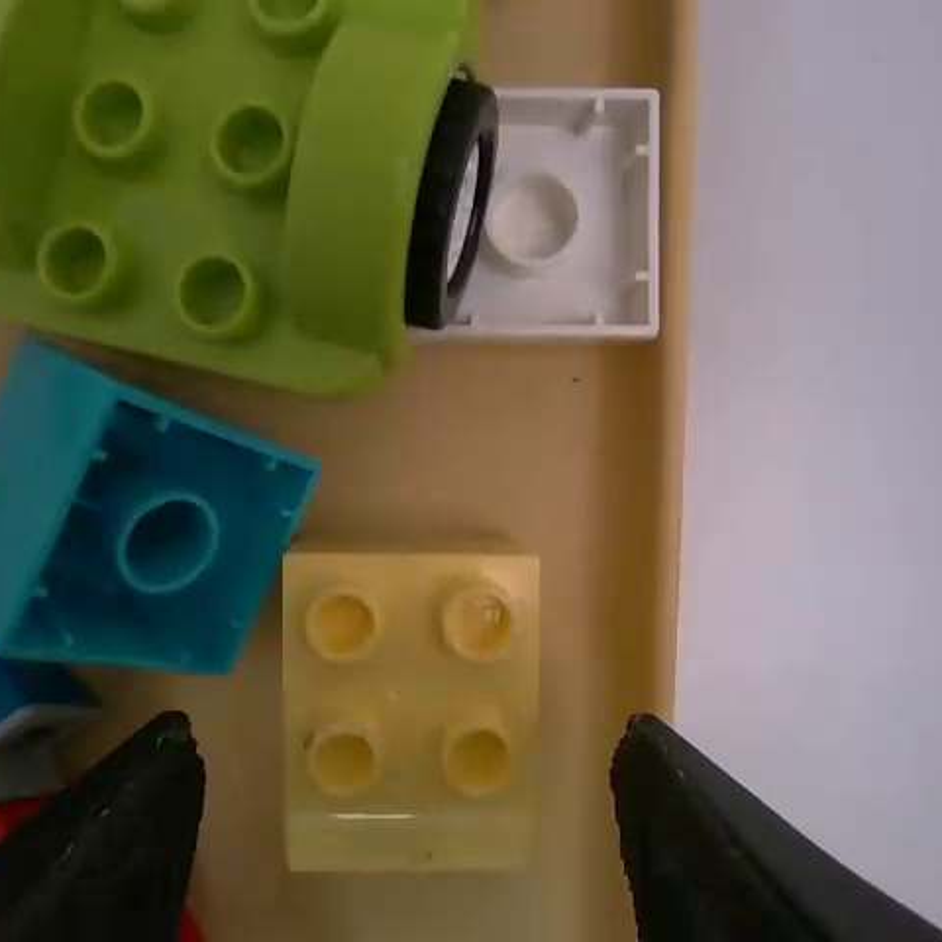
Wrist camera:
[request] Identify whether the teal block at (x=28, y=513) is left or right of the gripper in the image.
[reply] Left
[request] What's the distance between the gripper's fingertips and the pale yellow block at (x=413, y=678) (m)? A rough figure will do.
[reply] Roughly 0.01 m
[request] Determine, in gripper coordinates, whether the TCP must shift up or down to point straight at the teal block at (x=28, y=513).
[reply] Up
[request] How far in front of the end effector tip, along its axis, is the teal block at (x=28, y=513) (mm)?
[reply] Roughly 6 mm
